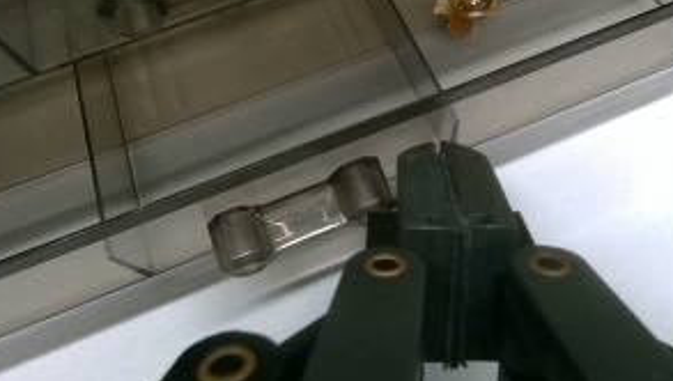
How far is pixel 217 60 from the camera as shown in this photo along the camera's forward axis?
132 mm

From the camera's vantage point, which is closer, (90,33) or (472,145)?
(90,33)

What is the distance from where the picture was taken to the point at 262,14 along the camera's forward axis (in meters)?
0.14

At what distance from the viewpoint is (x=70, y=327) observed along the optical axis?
4.55 inches

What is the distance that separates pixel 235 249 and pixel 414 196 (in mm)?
30

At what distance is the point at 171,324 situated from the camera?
0.372ft

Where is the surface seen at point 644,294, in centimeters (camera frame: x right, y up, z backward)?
(6.6, -2.3, -10.3)

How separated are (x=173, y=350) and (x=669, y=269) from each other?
0.11 m

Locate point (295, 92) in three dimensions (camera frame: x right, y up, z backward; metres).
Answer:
(-0.010, 0.025, -0.130)

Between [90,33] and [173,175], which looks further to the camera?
[173,175]

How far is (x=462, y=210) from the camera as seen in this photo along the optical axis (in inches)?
2.95

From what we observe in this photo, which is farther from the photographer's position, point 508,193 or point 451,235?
point 508,193

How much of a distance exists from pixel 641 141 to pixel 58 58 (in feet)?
0.41

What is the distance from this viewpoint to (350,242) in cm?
10.6

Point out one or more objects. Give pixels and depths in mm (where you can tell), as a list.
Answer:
- clear bar handle [295, 219]
- small gold-coloured trinket [462, 8]: 130 mm

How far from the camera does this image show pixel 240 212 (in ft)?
0.28

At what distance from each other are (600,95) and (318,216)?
81mm

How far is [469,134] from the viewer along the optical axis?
0.10 metres
